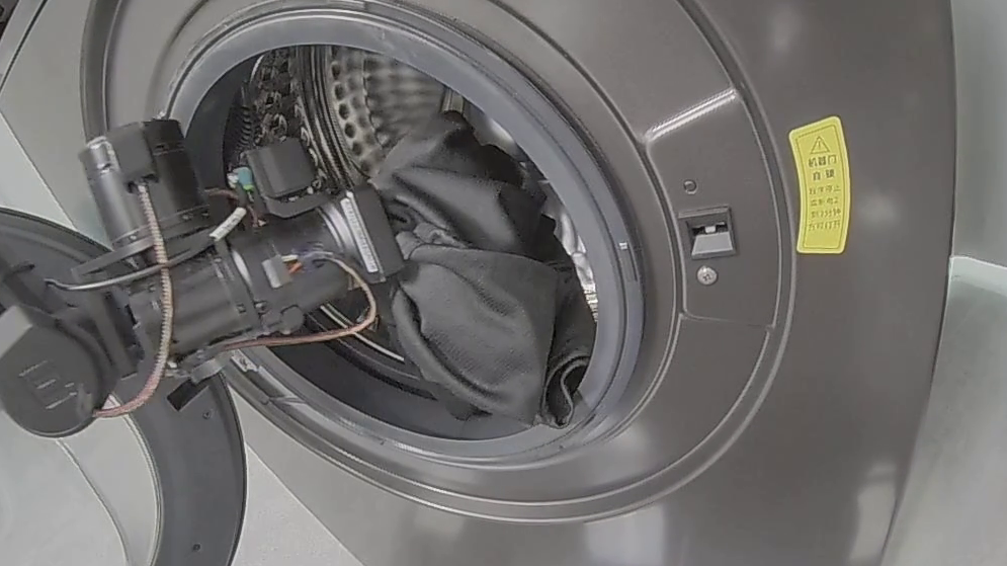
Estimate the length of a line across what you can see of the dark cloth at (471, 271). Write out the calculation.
Real span ~ 18.1 cm
Opposite edges: (416, 128), (530, 423)
Span in pixels = sqrt((530 - 416)**2 + (423 - 128)**2) = 316 px
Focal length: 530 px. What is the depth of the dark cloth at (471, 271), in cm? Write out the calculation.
Distance from the camera = focal length * real span / span in pixels = 530 * 18.1 / 316 = 30.4 cm
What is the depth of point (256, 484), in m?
0.990
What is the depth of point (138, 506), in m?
0.370
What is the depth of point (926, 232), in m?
0.161
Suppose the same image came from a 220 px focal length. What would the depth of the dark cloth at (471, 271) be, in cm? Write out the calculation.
Distance from the camera = focal length * real span / span in pixels = 220 * 18.1 / 316 = 12.6 cm
